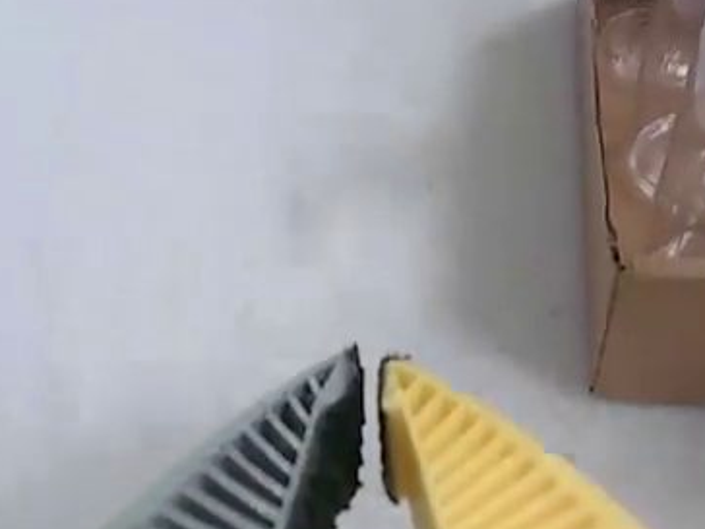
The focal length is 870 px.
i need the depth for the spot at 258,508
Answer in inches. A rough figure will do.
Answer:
4 inches
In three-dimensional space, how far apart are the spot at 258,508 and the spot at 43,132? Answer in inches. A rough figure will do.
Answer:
9 inches
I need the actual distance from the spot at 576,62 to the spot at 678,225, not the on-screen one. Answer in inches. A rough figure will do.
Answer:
3 inches
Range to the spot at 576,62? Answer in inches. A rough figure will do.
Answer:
11 inches
